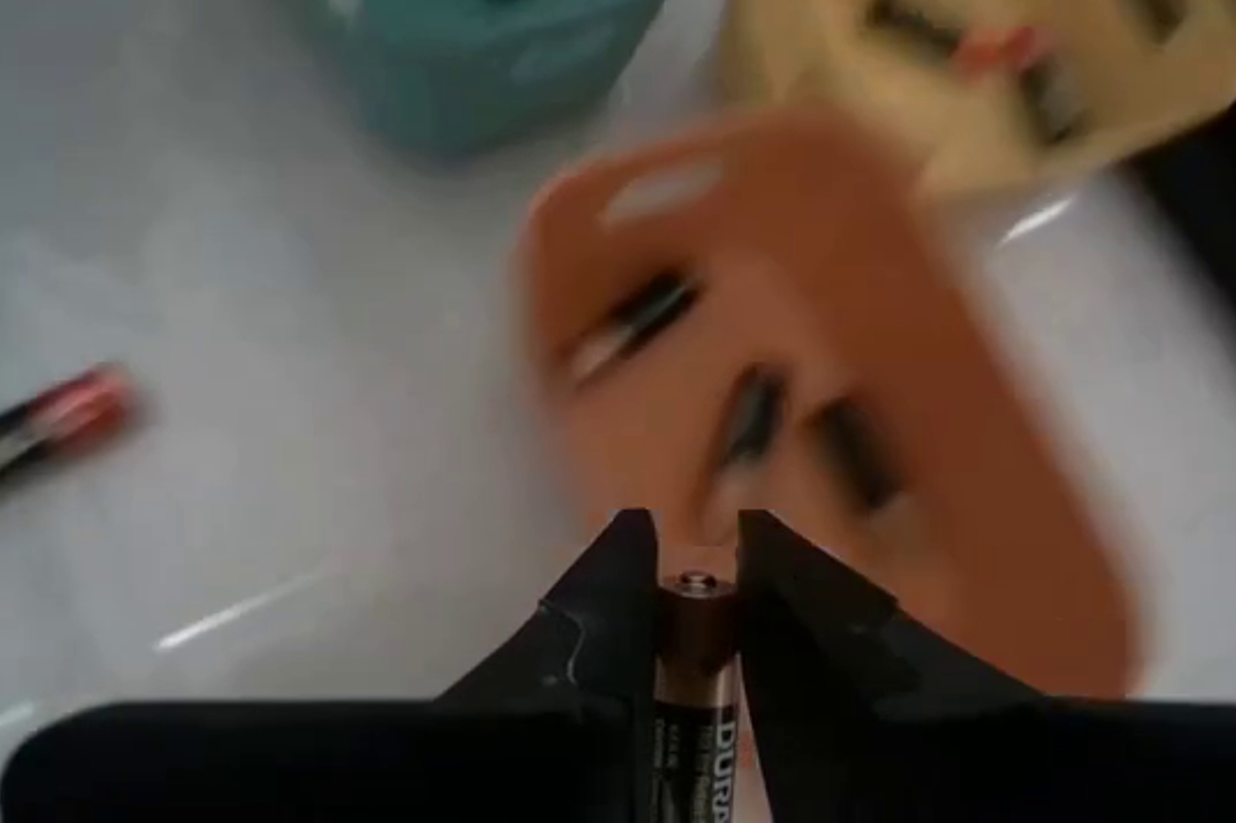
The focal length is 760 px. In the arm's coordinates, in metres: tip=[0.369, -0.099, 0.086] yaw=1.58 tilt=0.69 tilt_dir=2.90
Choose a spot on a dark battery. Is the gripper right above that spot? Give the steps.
Dark battery: at (697, 685)
Spot straight below the gripper: (582, 585)
Error right in the image ≈ -0.001 m
Error up in the image ≈ -0.020 m
Image right, in the arm's axes = (cos(yaw), sin(yaw)) = (cos(1.58), sin(1.58)) = (-0.009, 1.000)
Image up, in the arm's axes = (-sin(yaw), cos(yaw)) = (-1.000, -0.009)
Move = error right × image right + error up × image up = -0.001 × (-0.009, 1.000) + (-0.020) × (-1.000, -0.009) = (0.020, -0.001) m
Goal = tip + move = (0.369, -0.099) + (0.020, -0.001) = (0.389, -0.100) m
Length of the move = √(0.020² + (-0.001)²) = 0.02002 m
Lined up (within 0.02 m)? 0.02002 ≥ 0.02, so no
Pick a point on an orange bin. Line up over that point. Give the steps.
Orange bin: at (759, 204)
Spot straight below the gripper: (582, 585)
Error right in the image ≈ 0.040 m
Error up in the image ≈ 0.097 m
Image right, in the arm's axes = (cos(yaw), sin(yaw)) = (cos(1.58), sin(1.58)) = (-0.009, 1.000)
Image up, in the arm's axes = (-sin(yaw), cos(yaw)) = (-1.000, -0.009)
Move = error right × image right + error up × image up = 0.040 × (-0.009, 1.000) + 0.097 × (-1.000, -0.009) = (-0.097, 0.039) m
Goal = tip + move = (0.369, -0.099) + (-0.097, 0.039) = (0.272, -0.060) m
Length of the move = √((-0.097)² + 0.039²) = 0.105 m
Lined up to begin with (within 0.02 m)? 0.105 ≥ 0.02, so no
